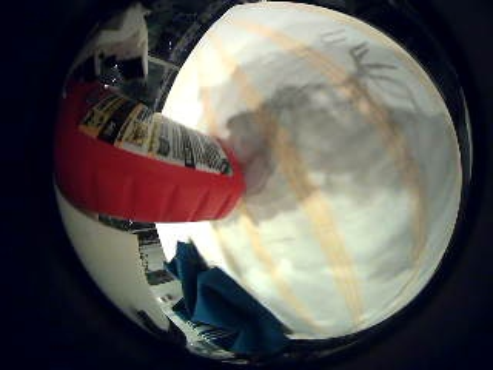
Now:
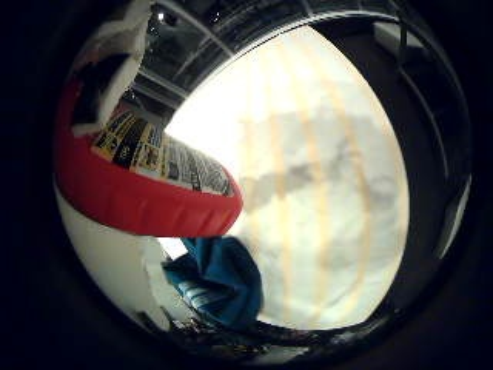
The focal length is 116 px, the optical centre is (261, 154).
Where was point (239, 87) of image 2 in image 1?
[182, 90]
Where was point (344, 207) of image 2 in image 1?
[366, 182]
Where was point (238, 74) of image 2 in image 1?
[181, 81]
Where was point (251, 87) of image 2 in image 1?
[190, 83]
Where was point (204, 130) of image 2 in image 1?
hidden
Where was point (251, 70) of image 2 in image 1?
[190, 69]
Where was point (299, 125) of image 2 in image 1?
[235, 84]
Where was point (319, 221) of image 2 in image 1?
[322, 230]
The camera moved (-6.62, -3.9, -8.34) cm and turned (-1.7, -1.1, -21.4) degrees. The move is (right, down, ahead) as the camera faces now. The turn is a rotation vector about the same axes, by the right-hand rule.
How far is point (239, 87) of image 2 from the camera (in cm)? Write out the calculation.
Same point in image 1: (182, 90)
Lens distortion: too large to triangulate
Depth ~ 34.5 cm
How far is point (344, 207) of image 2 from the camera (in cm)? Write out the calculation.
Same point in image 1: (366, 182)
Lens distortion: too large to triangulate
Depth ~ 13.6 cm
